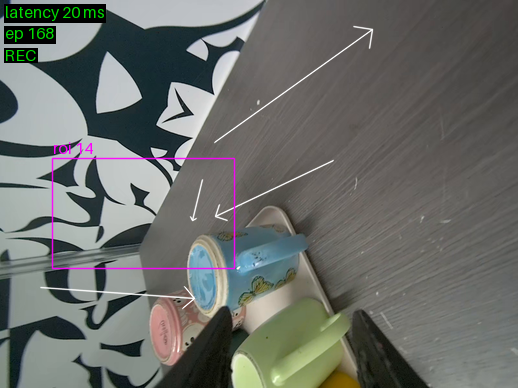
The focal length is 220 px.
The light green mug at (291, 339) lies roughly 0.145 m from the fingertips.
